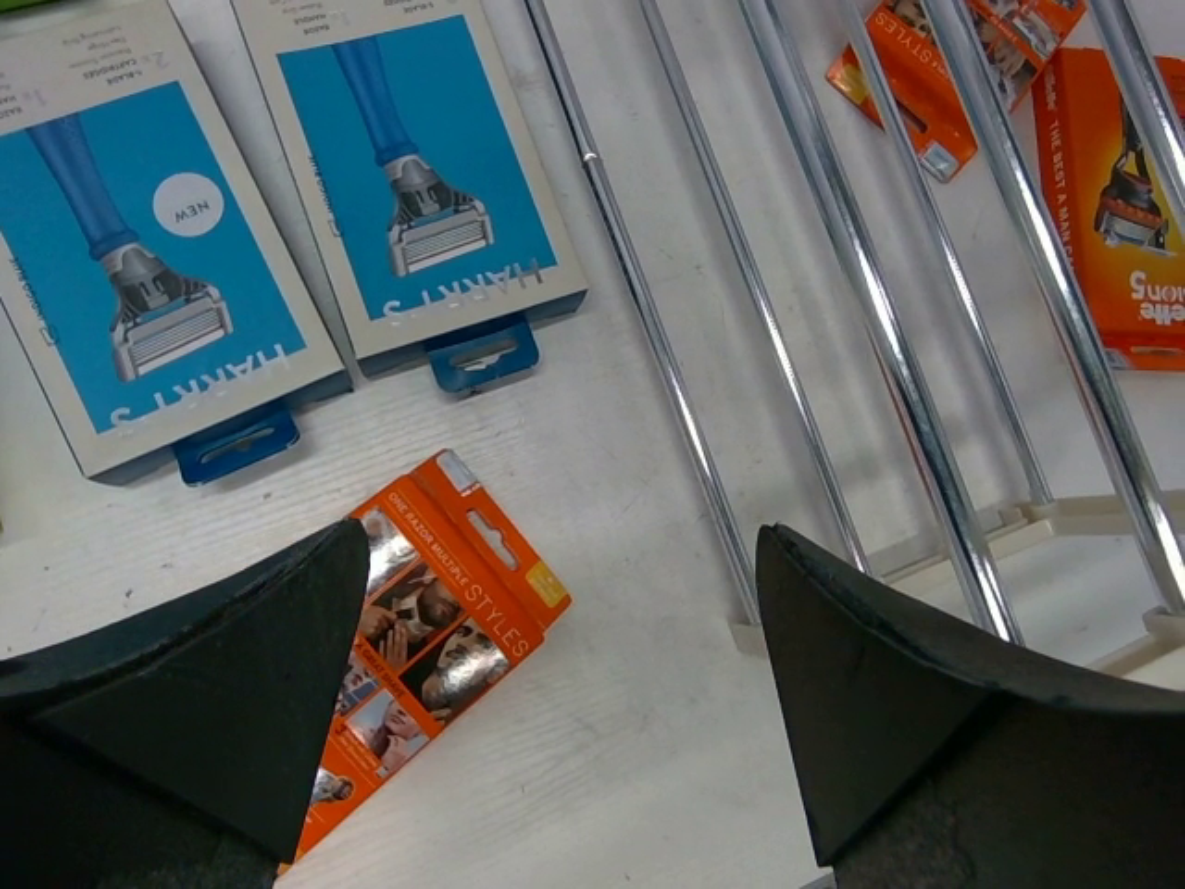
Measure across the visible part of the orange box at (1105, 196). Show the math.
Real size ≈ 19.4 cm
Edge pixels: (1053, 64), (1174, 368)
Size in the image = √((1174 − 1053)² + (368 − 64)²) = 327 px
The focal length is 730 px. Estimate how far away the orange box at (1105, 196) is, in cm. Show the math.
Depth = focal length × real size / size in the image = 730 × 19.4 / 327 = 43.3 cm
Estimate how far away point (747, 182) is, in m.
0.402
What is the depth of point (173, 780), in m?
0.080
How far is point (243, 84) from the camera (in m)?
0.355
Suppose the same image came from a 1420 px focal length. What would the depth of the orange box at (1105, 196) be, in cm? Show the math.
Depth = focal length × real size / size in the image = 1420 × 19.4 / 327 = 84.2 cm
